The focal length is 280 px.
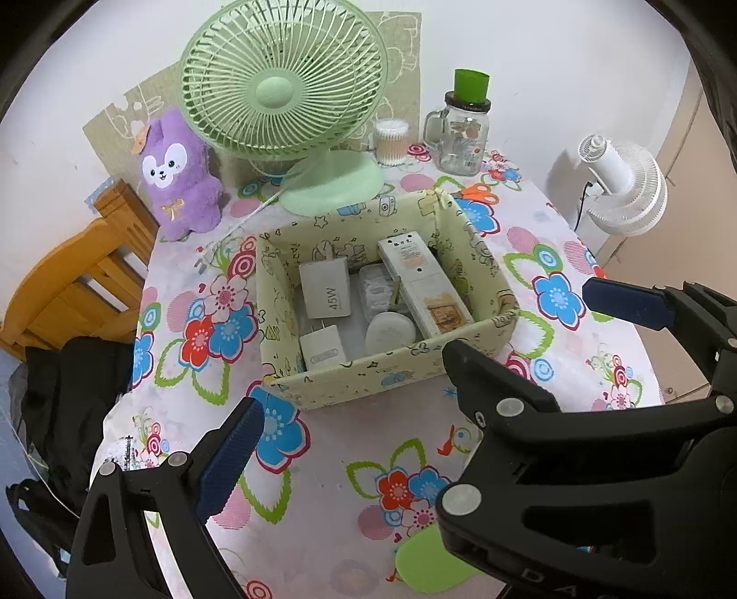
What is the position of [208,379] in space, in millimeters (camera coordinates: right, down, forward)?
(-191, 68, 289)

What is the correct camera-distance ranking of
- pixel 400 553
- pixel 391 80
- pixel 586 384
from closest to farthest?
1. pixel 400 553
2. pixel 586 384
3. pixel 391 80

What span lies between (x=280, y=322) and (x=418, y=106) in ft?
1.57

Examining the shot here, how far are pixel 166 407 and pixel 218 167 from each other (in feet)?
1.36

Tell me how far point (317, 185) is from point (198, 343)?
28.5 cm

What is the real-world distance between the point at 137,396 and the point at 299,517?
27.4 centimetres

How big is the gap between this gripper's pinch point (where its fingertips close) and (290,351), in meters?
0.12

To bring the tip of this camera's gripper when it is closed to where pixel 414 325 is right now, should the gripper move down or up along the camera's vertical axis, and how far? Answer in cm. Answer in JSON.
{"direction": "up", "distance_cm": 3.1}

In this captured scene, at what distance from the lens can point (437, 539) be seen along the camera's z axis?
0.20m

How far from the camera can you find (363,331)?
295 millimetres

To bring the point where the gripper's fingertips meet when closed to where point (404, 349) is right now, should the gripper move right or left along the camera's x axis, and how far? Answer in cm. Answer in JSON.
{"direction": "right", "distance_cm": 2.2}

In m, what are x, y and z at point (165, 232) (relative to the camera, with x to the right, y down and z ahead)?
(-0.363, -0.156, 0.383)

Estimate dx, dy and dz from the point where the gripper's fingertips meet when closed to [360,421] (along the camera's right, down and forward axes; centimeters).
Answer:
(-1.0, 6.2, 13.2)

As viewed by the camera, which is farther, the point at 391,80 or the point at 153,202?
the point at 391,80

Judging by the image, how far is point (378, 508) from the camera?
8.74 inches

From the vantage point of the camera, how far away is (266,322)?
20.8 cm

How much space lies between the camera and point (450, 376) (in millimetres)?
104

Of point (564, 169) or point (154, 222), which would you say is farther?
point (564, 169)

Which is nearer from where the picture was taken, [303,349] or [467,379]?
[467,379]

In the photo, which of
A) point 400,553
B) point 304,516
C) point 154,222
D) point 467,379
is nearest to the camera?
point 467,379

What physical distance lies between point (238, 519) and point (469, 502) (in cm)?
29.1

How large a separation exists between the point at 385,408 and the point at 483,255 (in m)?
0.17

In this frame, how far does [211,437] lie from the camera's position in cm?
7.9

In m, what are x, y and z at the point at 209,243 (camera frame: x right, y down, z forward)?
(-0.262, -0.126, 0.391)

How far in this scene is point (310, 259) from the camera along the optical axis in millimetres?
289

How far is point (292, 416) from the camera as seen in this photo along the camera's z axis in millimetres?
267

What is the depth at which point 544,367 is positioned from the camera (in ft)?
0.89
